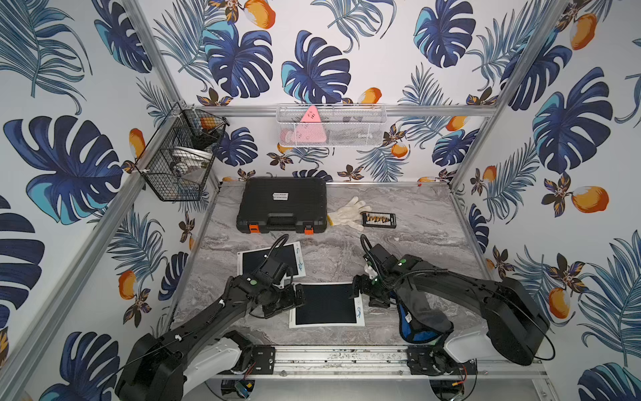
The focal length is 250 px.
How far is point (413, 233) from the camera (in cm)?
106.6
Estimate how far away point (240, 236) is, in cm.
105.2
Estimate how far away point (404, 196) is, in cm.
120.3
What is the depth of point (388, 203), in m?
1.17
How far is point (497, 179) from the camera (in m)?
0.96
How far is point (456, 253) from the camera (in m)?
1.00
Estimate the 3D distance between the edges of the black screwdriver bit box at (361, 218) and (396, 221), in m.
0.15
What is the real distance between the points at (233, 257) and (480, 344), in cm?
84.0
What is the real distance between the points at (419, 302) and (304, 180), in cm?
75.4
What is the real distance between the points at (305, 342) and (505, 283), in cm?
58.8
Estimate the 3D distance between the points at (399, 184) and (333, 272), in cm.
61.3
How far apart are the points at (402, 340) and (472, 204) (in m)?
0.70
